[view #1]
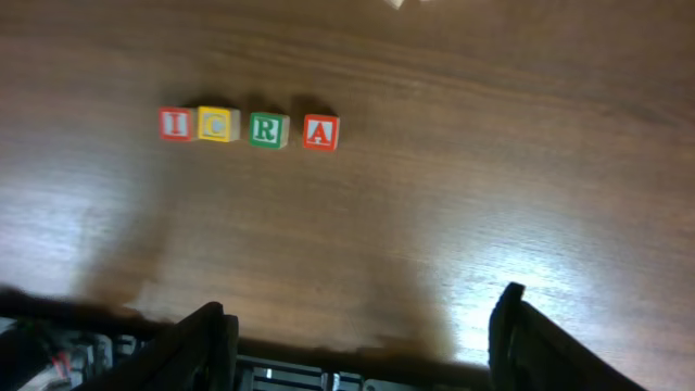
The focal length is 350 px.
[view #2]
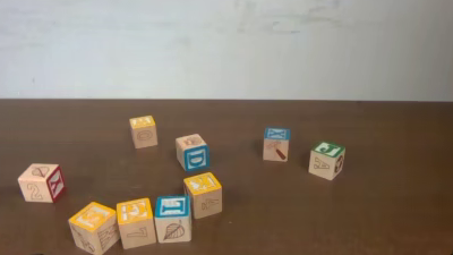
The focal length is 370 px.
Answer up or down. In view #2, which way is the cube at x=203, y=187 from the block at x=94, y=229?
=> up
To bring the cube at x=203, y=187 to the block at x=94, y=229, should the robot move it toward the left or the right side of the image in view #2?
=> left
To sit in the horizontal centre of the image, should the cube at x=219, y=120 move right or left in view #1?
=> right
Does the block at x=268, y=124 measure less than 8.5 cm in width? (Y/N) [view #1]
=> Y
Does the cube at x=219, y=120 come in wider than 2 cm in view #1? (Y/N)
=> Y
